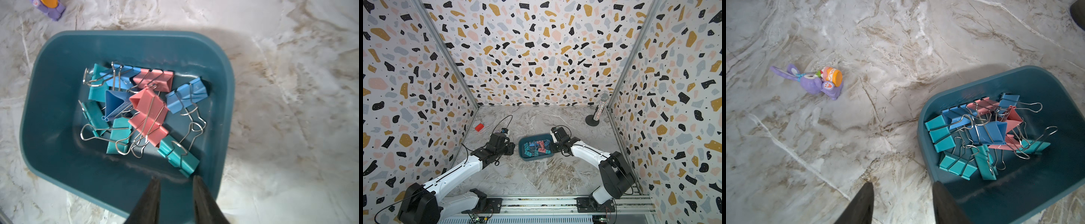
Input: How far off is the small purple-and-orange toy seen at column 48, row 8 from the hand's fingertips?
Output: 36.0 cm.
